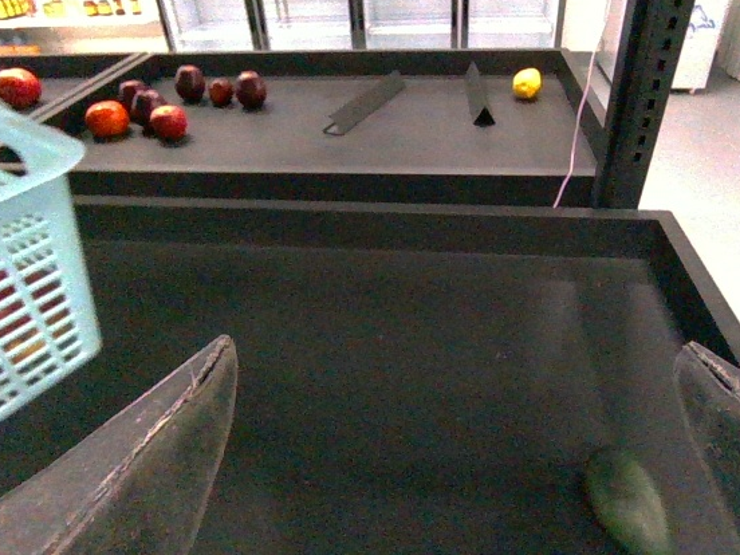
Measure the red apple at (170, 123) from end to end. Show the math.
Real size ≈ 7.6 cm
Edge pixels: (150, 123), (187, 123)
Apparent size = 187 − 150 = 37 px
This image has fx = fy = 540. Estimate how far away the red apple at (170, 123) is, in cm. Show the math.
Distance from the camera = focal length × real size / apparent size = 540 × 7.6 / 37 = 110.9 cm
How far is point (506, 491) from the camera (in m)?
0.486
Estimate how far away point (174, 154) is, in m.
1.107
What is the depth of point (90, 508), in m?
0.061
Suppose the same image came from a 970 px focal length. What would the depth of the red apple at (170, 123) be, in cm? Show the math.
Distance from the camera = focal length × real size / apparent size = 970 × 7.6 / 37 = 199.2 cm
